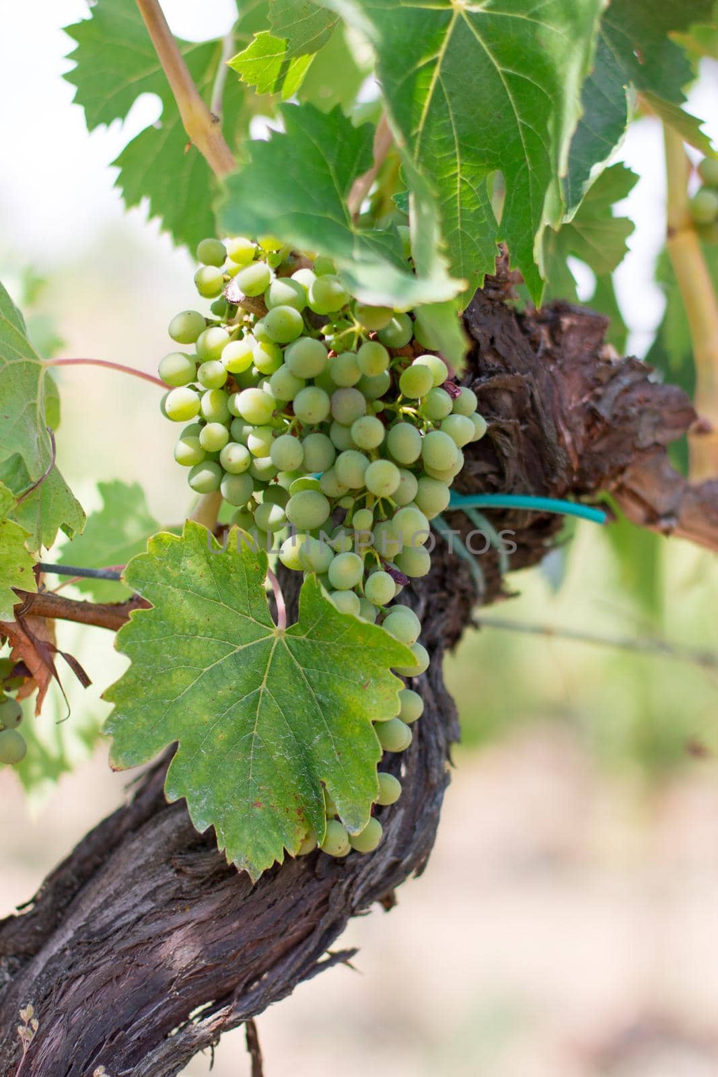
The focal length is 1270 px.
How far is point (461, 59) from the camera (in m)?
0.41
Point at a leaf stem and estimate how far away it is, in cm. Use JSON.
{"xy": [109, 367], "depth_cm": 49.0}
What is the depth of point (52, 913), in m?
0.49
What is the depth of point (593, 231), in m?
0.61
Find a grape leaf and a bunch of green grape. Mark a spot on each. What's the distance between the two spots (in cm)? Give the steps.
Grape leaf: pixel (249, 696), depth ≈ 42.0 cm
Bunch of green grape: pixel (319, 444), depth ≈ 40.9 cm
Gap in the image plane ≈ 8.6 cm
Depth gap = 42.0 - 40.9 = 1.1 cm
Straight-line distance = sqrt(gap in the image plane^2 + depth gap^2) = sqrt(8.6^2 + 1.1^2) = 8.7 cm
